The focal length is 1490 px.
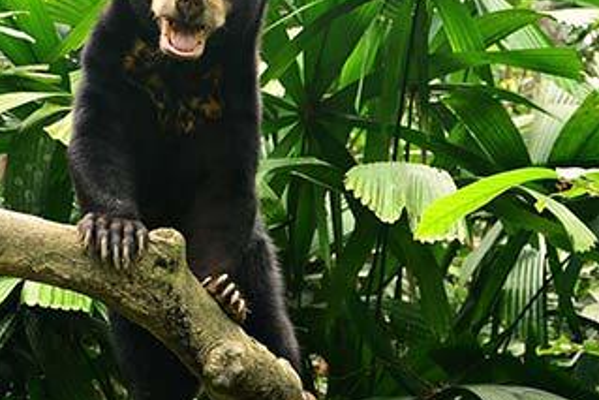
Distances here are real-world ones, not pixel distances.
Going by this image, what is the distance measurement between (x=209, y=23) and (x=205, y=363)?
49.1 inches

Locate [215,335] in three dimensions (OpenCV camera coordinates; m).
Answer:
(-0.17, 0.27, 3.00)

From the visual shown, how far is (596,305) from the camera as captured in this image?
5752 millimetres

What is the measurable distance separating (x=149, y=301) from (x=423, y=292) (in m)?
2.25

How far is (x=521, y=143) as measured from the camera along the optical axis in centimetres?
510

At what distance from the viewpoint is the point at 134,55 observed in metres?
4.05

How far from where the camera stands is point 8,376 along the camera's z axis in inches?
192

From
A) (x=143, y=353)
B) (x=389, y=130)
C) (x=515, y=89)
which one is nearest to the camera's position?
(x=143, y=353)

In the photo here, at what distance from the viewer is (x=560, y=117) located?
5.48m

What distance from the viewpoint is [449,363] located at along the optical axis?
5.17 m

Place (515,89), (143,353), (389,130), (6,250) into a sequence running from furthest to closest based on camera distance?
1. (515,89)
2. (389,130)
3. (143,353)
4. (6,250)

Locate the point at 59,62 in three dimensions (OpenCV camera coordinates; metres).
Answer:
(-0.82, -0.47, 5.08)

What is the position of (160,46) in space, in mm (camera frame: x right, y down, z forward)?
(-361, -400, 3881)

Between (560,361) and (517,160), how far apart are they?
1071 millimetres

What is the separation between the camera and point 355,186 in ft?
14.4

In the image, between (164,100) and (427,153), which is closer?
(164,100)

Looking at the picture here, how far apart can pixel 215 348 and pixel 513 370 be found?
235 cm

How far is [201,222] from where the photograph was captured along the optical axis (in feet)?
12.9

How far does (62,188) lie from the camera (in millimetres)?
5059

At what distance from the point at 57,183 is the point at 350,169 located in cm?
102

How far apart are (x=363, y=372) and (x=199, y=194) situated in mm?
1442

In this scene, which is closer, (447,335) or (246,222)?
(246,222)

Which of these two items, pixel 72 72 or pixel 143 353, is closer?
pixel 143 353
